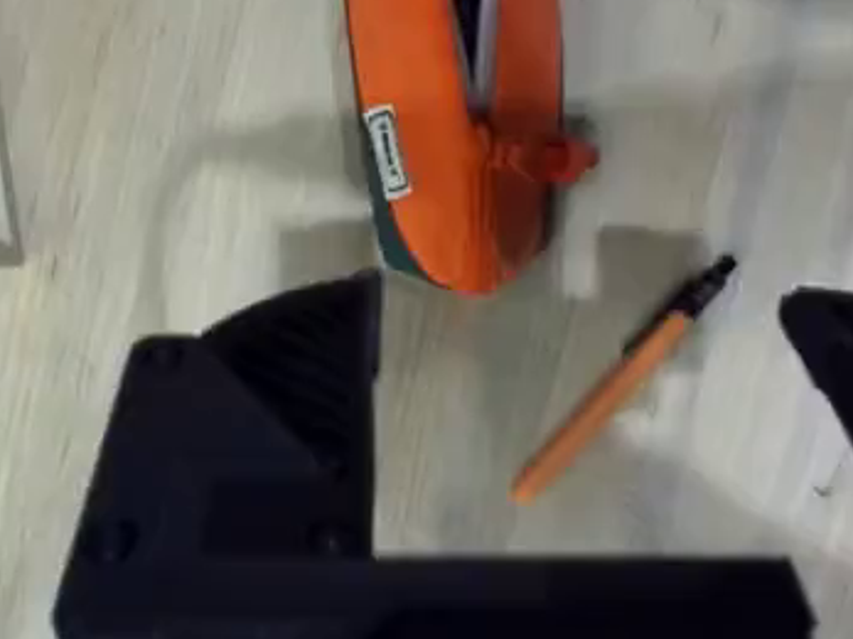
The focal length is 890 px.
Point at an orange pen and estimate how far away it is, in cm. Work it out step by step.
Position in the image: (647, 350)
Opposite edges: (515, 499), (730, 256)
Apparent size = √((730 - 515)² + (499 - 256)²) = 324 px
Actual size ≈ 14.8 cm
Depth = focal length · actual size / apparent size = 890 · 14.8 / 324 = 40.7 cm
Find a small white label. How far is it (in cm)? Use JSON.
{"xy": [379, 119], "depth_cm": 36.3}
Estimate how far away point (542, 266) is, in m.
0.413
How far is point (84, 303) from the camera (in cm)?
42.0
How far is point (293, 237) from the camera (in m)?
0.416
